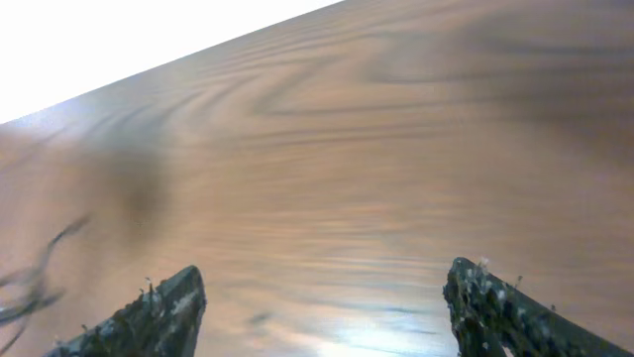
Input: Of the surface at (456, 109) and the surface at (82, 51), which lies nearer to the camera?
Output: the surface at (456, 109)
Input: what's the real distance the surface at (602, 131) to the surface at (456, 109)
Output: 3.6 inches
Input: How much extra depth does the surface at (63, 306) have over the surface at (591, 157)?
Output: 10.9 inches
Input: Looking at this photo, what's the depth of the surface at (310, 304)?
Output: 11.2 inches
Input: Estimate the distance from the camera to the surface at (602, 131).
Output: 8.2 inches
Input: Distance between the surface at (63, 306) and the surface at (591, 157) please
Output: 26.0 inches
